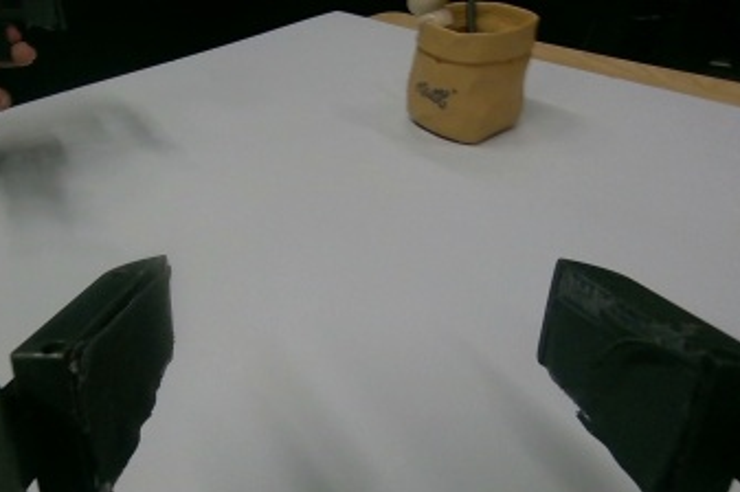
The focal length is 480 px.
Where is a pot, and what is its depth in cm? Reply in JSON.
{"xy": [471, 71], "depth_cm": 31.1}
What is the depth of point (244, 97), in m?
0.468
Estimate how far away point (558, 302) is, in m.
0.088
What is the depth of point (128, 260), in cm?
29.0
